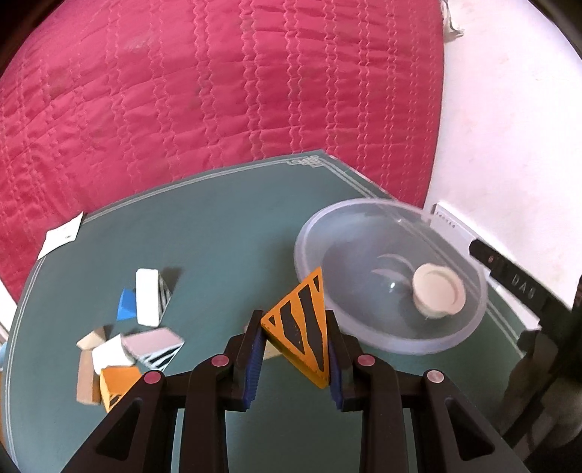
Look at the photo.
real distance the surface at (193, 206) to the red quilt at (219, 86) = 0.274 m
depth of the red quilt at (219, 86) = 0.407 m
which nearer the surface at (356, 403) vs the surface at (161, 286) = The surface at (356, 403)
